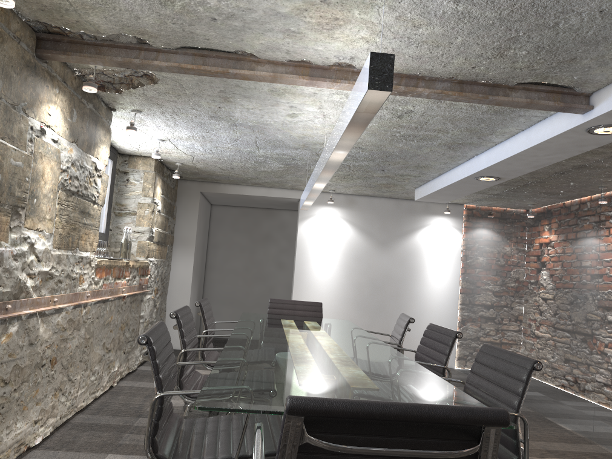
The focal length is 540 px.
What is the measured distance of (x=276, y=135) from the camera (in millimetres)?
4245

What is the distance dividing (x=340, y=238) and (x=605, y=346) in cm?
357

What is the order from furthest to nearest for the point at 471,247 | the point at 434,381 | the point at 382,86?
the point at 471,247 > the point at 434,381 > the point at 382,86

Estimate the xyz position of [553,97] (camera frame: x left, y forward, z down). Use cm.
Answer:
(-132, 286, -70)

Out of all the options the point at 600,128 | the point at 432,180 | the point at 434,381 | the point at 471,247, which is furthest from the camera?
the point at 471,247

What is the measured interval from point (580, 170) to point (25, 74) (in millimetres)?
4119

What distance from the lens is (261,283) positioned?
8.23 meters

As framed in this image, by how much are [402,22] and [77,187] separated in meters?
2.17

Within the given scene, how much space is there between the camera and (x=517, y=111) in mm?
3224

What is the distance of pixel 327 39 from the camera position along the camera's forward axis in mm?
2442

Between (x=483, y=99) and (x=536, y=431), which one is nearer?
(x=483, y=99)

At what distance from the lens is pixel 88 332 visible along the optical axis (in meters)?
3.75

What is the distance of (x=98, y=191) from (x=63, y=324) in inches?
37.6

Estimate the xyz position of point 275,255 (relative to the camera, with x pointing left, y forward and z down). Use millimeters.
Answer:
(467, 8274, 396)

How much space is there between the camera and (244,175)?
20.6 feet

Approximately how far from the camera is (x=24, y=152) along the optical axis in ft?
8.49

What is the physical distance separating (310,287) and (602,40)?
506 cm

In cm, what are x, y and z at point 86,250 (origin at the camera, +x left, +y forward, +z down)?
(147, 359, 14)

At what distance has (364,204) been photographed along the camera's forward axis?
704cm

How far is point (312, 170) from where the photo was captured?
18.3ft

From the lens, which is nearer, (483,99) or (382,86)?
(382,86)

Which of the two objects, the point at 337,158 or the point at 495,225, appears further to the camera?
the point at 495,225

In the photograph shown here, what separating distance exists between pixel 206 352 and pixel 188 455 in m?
1.88
